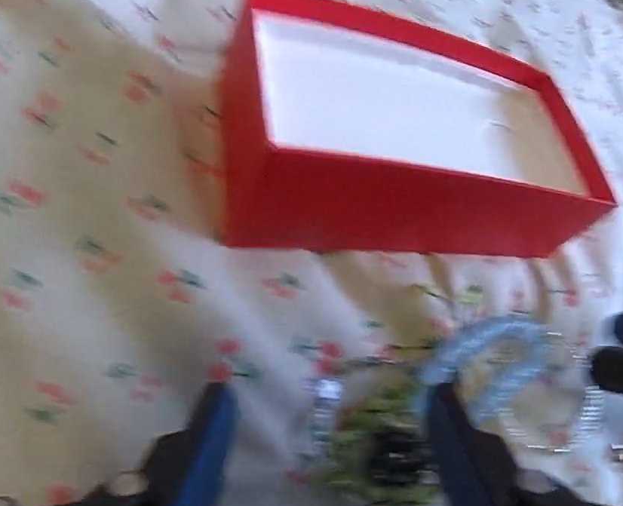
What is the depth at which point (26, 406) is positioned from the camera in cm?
12.2

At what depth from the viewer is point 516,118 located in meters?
0.23

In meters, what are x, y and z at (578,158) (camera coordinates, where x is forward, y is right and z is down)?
(0.214, 0.141, -0.052)

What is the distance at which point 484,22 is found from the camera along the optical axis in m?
0.32

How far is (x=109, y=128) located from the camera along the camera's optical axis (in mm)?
165

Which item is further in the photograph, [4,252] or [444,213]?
[444,213]

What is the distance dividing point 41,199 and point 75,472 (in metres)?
0.10

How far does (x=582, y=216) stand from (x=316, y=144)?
0.438 ft

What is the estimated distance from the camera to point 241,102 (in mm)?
160

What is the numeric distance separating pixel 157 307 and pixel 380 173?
8.5cm

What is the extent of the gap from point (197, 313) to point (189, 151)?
0.214 feet

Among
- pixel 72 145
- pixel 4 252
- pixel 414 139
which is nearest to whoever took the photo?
pixel 4 252

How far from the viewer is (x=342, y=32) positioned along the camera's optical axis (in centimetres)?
19.0

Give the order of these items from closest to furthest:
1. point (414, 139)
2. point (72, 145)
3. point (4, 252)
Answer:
point (4, 252)
point (72, 145)
point (414, 139)

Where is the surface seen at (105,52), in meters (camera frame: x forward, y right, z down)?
(0.172, -0.088, -0.087)

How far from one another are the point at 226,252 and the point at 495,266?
0.13 m

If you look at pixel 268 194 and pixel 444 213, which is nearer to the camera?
pixel 268 194

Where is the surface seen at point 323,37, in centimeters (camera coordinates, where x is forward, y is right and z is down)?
(18.6, 0.5, -9.3)

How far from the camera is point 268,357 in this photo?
15.7cm

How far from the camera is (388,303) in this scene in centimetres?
18.7

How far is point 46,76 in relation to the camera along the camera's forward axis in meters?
0.17

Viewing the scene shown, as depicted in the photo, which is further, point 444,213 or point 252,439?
point 444,213

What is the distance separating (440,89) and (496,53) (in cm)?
4.4
